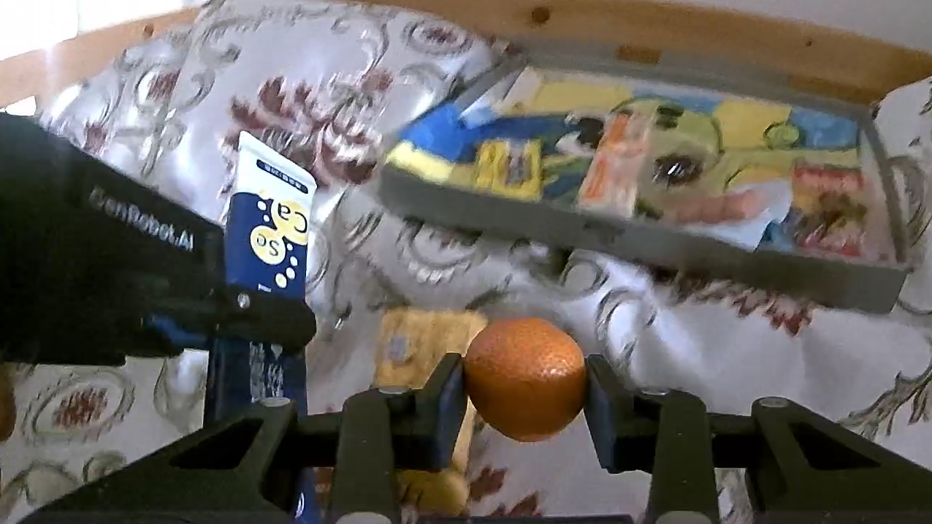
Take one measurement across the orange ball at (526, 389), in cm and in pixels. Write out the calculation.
True size ≈ 3.1 cm
Edges: (519, 318), (532, 440)
Size in pixels = sqrt((532 - 519)^2 + (440 - 318)^2) = 123 px
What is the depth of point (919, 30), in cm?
46.8
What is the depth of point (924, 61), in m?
0.431
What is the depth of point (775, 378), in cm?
24.4
